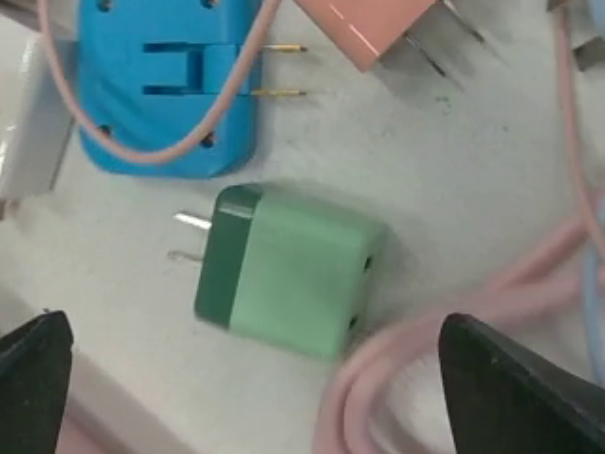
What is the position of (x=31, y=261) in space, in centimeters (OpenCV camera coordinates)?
(-9.8, 1.3, 26.3)

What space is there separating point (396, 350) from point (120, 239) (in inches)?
4.01

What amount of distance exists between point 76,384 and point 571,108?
18.7 centimetres

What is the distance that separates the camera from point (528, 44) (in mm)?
198

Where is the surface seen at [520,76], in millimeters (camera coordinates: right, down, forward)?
(57, -39, 199)

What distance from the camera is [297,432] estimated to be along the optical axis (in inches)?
9.24

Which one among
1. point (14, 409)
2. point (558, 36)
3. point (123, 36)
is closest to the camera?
point (14, 409)

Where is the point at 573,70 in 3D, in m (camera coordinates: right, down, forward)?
(0.069, -0.040, 0.195)

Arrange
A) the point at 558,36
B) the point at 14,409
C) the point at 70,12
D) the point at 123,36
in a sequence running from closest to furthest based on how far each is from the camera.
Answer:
the point at 14,409, the point at 558,36, the point at 123,36, the point at 70,12

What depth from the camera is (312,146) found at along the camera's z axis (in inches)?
8.72

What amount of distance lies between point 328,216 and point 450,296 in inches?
1.69

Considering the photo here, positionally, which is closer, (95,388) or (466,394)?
(466,394)

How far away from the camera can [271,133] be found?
22.6 cm

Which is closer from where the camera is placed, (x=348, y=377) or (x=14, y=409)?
(x=14, y=409)

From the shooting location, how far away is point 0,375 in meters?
0.11

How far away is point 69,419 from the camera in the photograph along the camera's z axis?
0.863 ft

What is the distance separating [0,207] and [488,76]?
6.63 inches

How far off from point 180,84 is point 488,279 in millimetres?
104

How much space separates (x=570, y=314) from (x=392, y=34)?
88mm

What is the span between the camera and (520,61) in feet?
0.65

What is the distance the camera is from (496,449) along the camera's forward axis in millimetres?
116

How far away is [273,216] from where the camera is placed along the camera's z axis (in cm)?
20.1

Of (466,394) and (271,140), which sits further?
(271,140)
